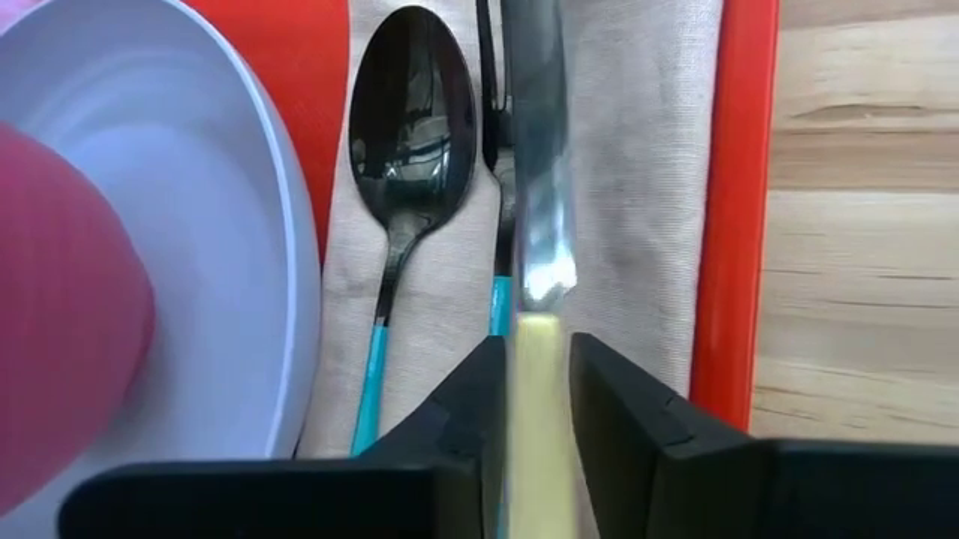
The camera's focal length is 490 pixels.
In the wrist camera, up or down from the end effector centerline, how far is the tan napkin located at (x=645, y=150), in inches?
=> 1.6 in up
How far does the tan napkin located at (x=645, y=150) sit to either side of the jaws, in inches?
=> 1.2 in to the right
Figure out the three-component gripper-frame offset to the spoon located at (x=412, y=122). (Unit: inches)
=> 1.3 in to the left, 1.8 in up, 2.2 in forward
Looking down the gripper's axis, how far ahead of the tips is the fork located at (x=499, y=292), in inches?
=> 1.3 in
How much do the fingers need to go left or right to get in line with the fork located at (x=499, y=292), in inches?
=> 0.3 in to the left
Does the TCP fall short of the tan napkin located at (x=645, y=150) after 2 in along its heading?
=> no
